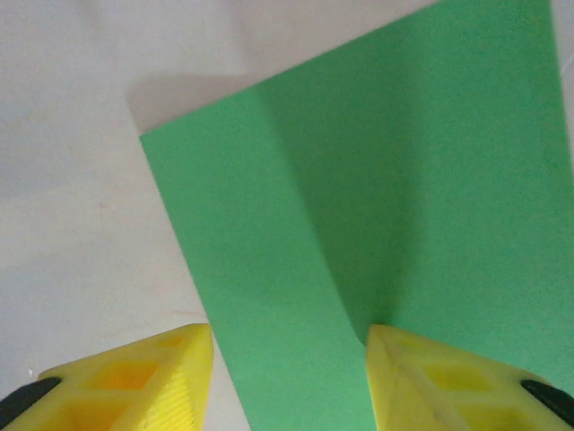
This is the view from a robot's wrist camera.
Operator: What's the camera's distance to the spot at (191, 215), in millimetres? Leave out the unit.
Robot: 107
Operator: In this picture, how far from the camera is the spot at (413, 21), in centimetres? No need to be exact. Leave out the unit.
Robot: 7
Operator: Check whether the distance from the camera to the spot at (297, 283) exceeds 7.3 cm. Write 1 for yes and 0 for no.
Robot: 1
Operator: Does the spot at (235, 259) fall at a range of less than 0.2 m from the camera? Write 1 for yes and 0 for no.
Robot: 1
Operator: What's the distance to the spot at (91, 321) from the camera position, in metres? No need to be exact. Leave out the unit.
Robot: 0.15
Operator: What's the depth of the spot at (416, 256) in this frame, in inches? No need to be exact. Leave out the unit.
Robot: 3
